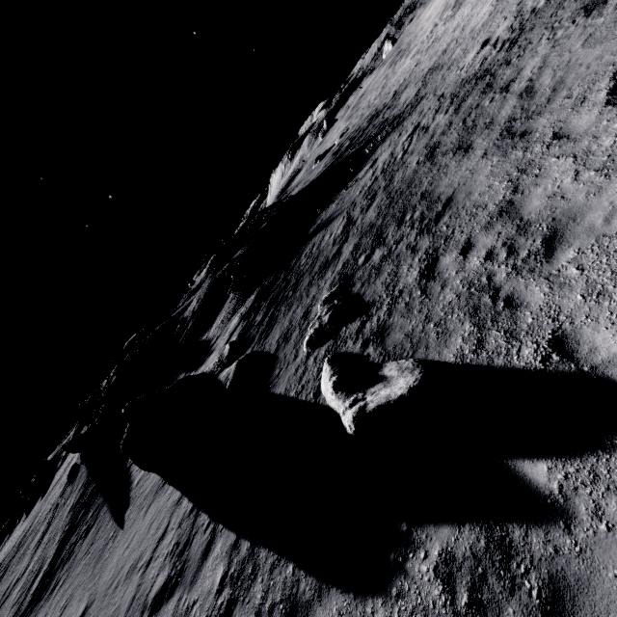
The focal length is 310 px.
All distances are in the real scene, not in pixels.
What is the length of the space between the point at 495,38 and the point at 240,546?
78.0 ft

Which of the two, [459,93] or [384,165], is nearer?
[459,93]

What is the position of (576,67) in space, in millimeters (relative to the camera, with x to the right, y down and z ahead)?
(7200, -6451, 8273)

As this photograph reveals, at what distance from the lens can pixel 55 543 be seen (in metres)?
23.0

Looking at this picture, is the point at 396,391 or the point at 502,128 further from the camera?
the point at 502,128

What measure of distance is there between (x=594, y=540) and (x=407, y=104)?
2653cm

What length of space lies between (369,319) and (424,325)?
2.08 metres

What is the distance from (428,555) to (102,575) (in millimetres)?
15697

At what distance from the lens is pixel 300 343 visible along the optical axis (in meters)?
11.6

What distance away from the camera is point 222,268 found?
32.0 m

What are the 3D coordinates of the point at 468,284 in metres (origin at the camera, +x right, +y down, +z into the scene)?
(3.53, -0.52, 6.82)

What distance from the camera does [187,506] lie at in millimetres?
10727

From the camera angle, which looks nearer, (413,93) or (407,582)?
(407,582)

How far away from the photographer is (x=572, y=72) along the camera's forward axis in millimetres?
8320

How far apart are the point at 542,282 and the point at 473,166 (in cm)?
580

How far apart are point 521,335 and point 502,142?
694 centimetres

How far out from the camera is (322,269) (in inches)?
586

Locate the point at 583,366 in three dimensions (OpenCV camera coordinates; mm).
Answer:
(3750, 795, 4203)

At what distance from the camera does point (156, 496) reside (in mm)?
13500

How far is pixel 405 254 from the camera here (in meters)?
9.65

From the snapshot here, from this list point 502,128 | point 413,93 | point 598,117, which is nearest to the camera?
point 598,117

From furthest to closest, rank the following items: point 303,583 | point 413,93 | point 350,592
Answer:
point 413,93 > point 303,583 > point 350,592

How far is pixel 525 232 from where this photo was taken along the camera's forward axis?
640 centimetres
